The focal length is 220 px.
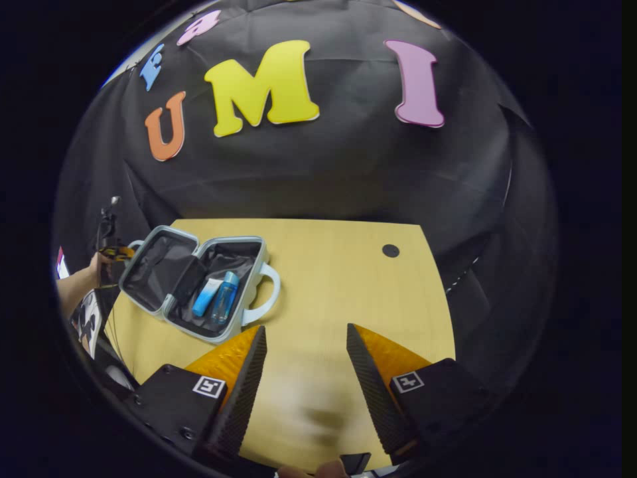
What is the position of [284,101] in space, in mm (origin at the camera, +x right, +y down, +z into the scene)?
(-88, -473, 528)

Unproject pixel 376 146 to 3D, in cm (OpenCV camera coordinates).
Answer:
(18.0, -32.1, 59.7)

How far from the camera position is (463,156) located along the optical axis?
55.7 centimetres

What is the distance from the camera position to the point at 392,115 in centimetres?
51.5

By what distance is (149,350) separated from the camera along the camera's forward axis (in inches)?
14.28

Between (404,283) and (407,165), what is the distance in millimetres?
408

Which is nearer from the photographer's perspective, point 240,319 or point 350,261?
point 240,319

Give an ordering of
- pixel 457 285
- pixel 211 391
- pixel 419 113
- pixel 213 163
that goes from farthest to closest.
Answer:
pixel 457 285 → pixel 213 163 → pixel 419 113 → pixel 211 391

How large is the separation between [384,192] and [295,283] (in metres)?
0.448

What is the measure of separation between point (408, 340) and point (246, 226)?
65.7 cm

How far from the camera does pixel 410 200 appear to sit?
2.316 feet

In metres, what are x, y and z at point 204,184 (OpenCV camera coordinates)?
(-0.432, -0.249, 0.738)

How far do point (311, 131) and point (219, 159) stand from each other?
0.333 metres

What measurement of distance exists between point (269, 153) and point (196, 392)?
716mm

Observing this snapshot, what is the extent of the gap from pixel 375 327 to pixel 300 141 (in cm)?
61.6

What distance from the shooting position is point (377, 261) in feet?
1.940

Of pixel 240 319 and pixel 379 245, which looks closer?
pixel 240 319

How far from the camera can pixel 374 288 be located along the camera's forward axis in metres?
0.517

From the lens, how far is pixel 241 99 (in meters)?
0.514

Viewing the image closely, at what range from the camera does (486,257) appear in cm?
79.5

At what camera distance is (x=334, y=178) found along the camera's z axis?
27.30 inches

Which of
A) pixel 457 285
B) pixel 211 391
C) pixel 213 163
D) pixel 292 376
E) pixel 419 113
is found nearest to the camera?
pixel 211 391
